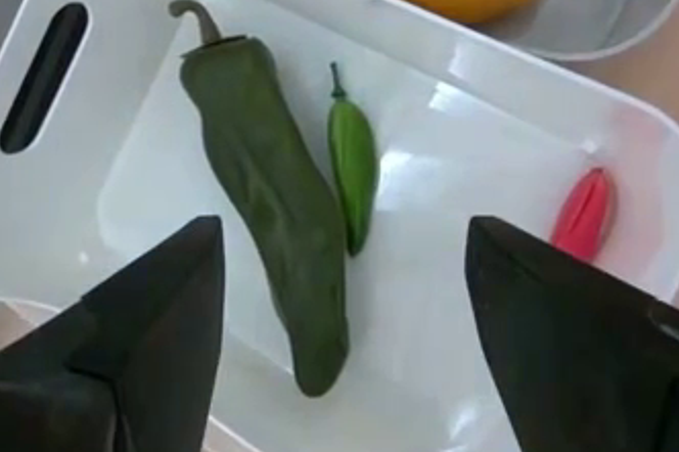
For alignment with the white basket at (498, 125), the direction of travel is right.
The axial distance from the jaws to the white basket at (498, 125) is 12.4 centimeters.
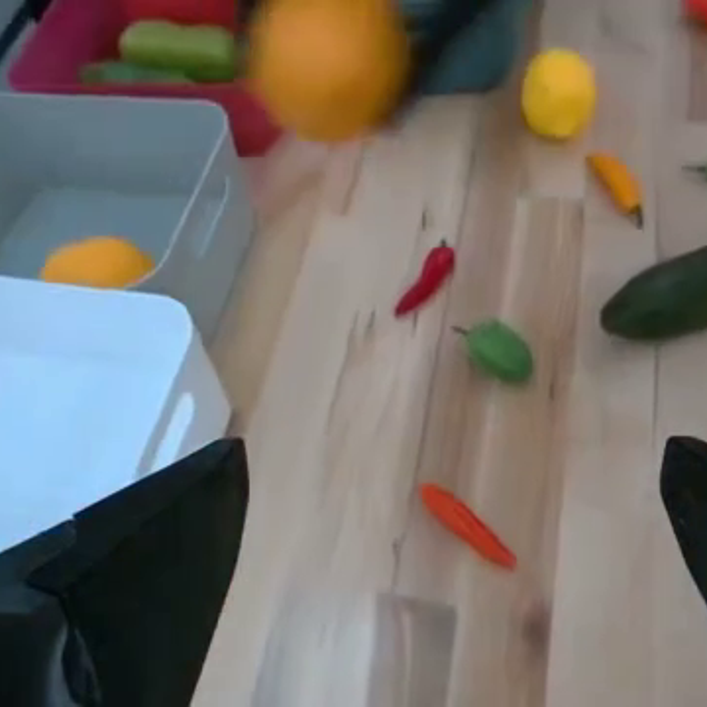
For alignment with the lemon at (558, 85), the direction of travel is right.
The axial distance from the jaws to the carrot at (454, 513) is 17.2 centimeters.
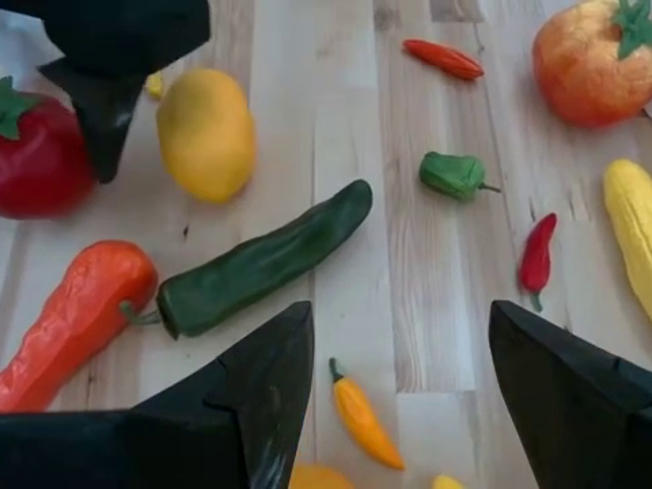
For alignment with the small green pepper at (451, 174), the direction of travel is right.
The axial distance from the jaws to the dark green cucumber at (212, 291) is 10.4 centimeters.
